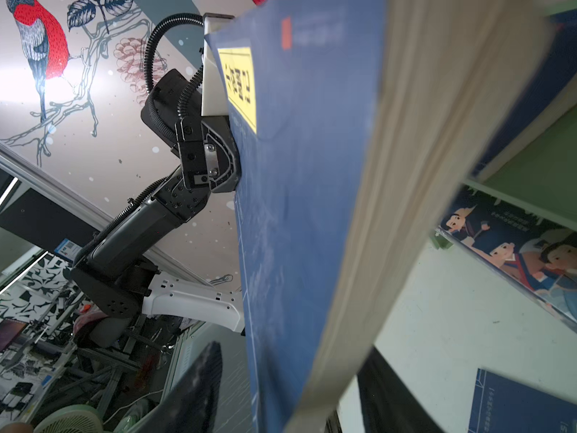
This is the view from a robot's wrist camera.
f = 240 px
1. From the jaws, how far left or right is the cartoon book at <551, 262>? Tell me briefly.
About 24 centimetres to the right.
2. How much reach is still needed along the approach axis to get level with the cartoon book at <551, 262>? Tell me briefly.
Still 12 centimetres.
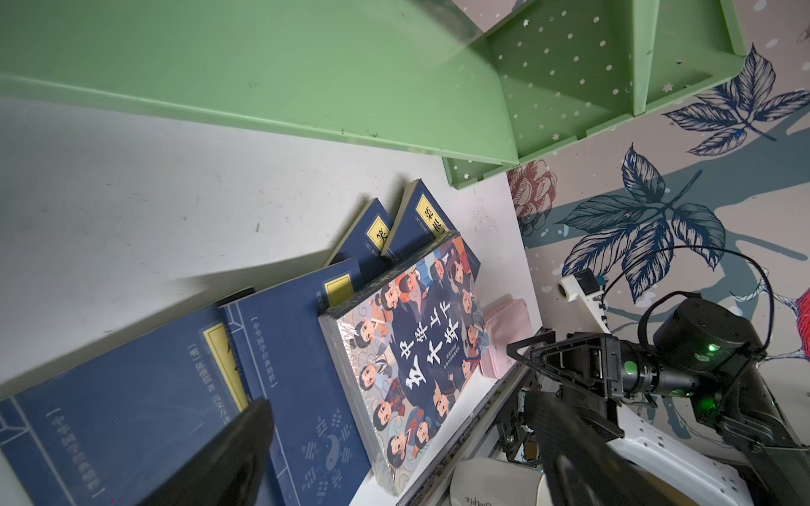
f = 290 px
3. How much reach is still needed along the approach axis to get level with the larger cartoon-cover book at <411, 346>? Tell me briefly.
Still 16 centimetres.
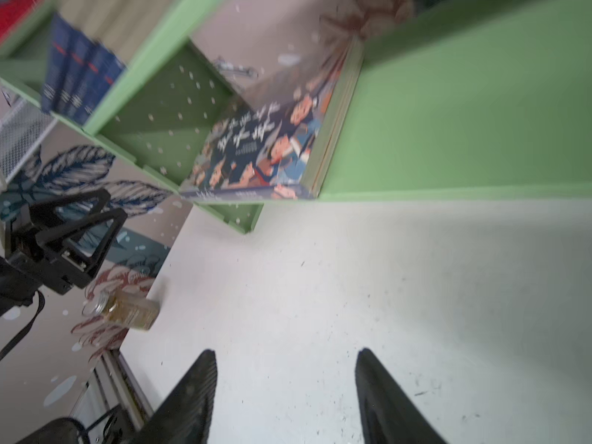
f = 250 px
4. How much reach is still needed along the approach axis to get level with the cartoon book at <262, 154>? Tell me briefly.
Still 19 centimetres.
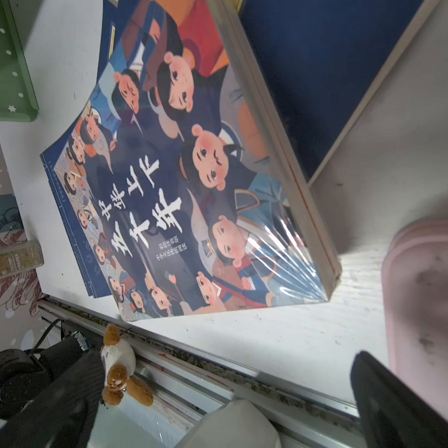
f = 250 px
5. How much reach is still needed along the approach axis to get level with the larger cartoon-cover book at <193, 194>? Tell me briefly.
Still 8 centimetres.
